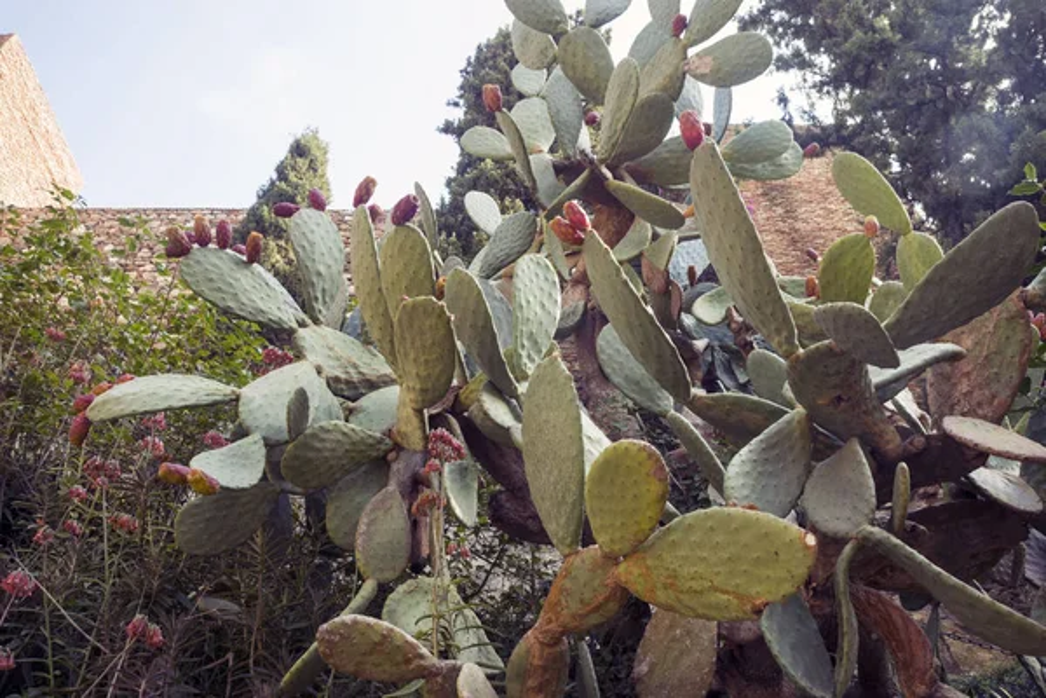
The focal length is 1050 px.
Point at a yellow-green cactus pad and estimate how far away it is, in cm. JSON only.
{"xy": [720, 564], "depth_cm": 157.7}
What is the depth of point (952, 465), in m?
2.14
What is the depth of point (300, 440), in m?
2.22
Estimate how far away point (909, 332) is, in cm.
203.0
